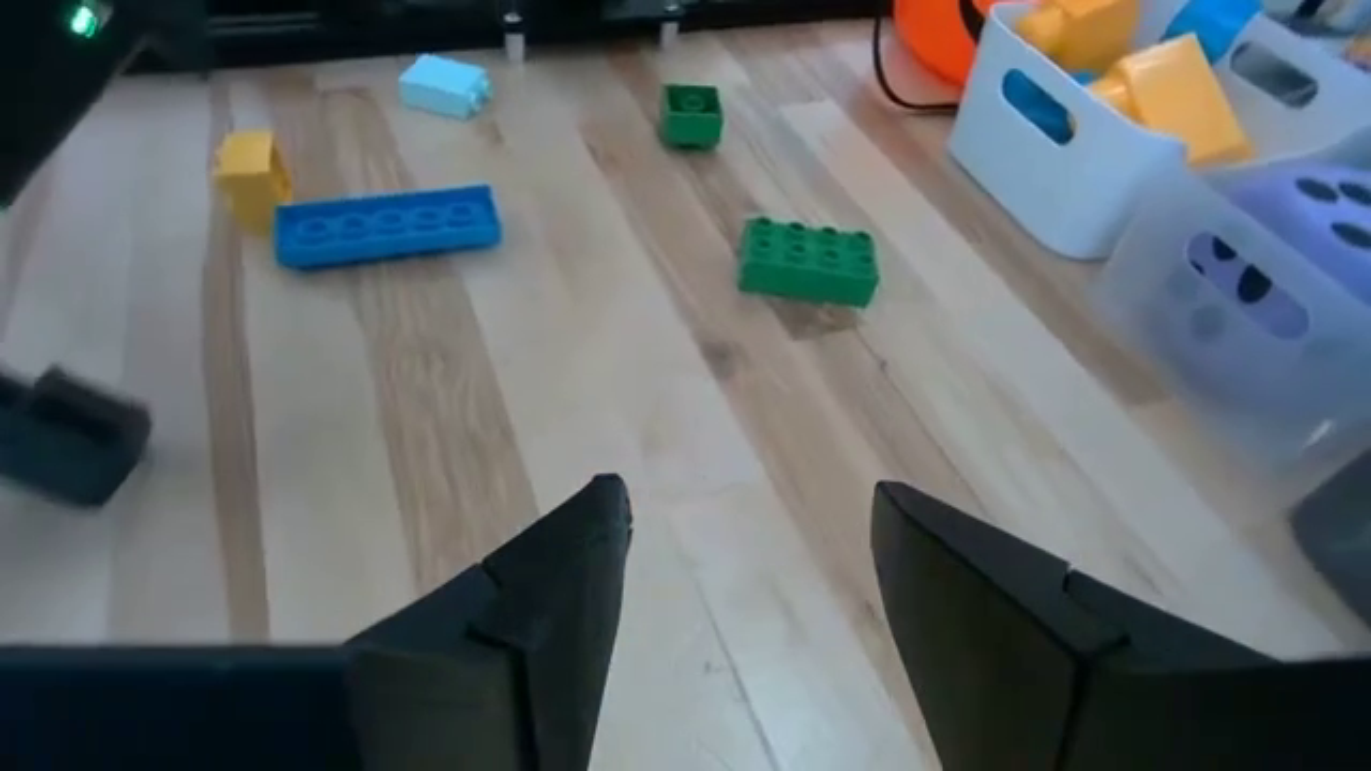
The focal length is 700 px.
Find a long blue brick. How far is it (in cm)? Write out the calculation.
Position in the image: (350, 232)
Opposite edges: (275, 239), (497, 217)
Apparent span = √((497 − 275)² + (239 − 217)²) = 223 px
True span ≈ 9.7 cm
Depth = focal length × true span / apparent span = 700 × 9.7 / 223 = 30.4 cm
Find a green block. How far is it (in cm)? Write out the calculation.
Position in the image: (806, 264)
Opposite edges: (742, 254), (876, 271)
Apparent span = √((876 − 742)² + (271 − 254)²) = 135 px
True span ≈ 6.4 cm
Depth = focal length × true span / apparent span = 700 × 6.4 / 135 = 33.2 cm
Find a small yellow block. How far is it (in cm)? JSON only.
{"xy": [1067, 35], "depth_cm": 38.3}
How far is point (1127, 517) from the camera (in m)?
0.282
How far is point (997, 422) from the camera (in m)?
0.306
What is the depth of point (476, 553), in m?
0.240
